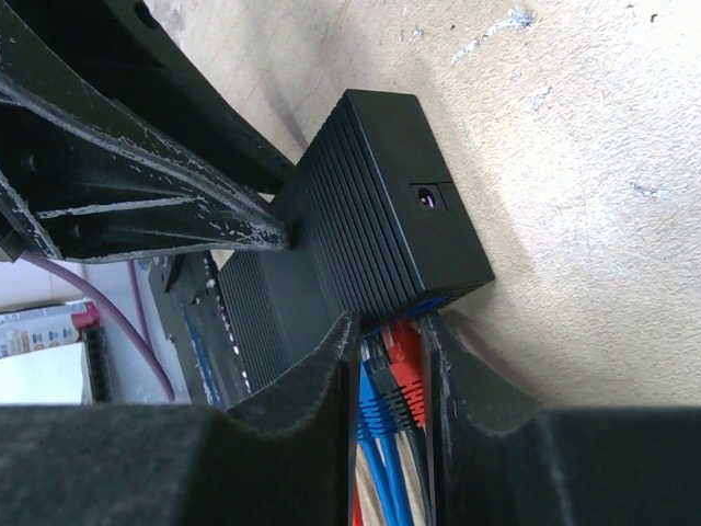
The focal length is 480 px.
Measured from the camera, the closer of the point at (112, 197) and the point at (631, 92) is the point at (631, 92).
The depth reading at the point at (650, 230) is one hundred millimetres.
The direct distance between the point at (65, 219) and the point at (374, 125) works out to one hundred twelve millimetres.
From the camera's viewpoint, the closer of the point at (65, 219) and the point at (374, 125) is the point at (374, 125).
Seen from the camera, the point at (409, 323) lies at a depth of one hundred fifty-two millimetres.
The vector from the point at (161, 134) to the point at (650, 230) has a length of one hundred forty-one millimetres.
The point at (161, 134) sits one hundred fifty-four millimetres from the camera.
